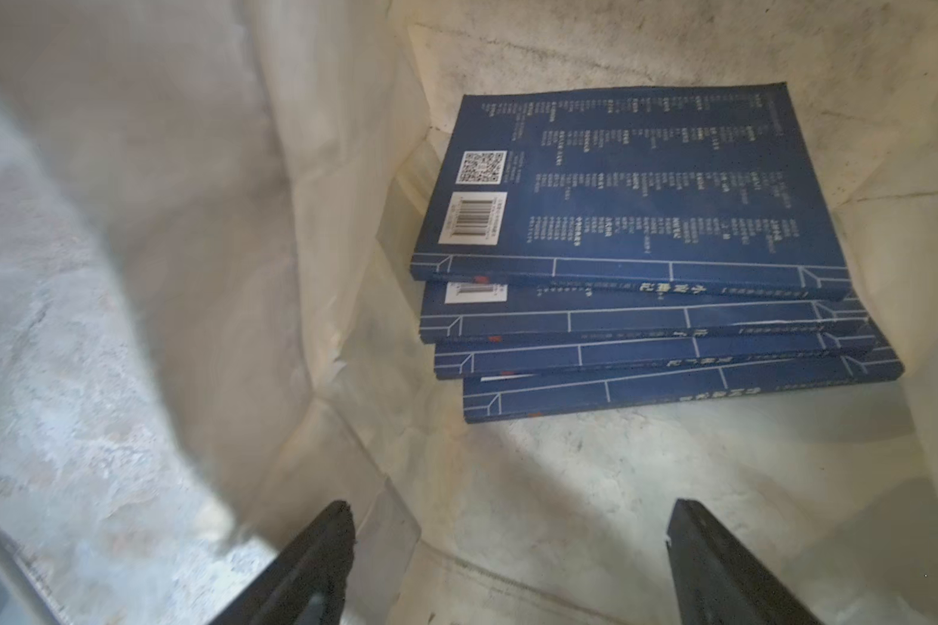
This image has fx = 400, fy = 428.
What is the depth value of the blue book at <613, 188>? 18.8 centimeters
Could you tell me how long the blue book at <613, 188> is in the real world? 17.4 centimeters
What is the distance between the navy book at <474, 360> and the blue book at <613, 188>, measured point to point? 9.8 centimeters
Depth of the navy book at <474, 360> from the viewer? 17.8 centimeters
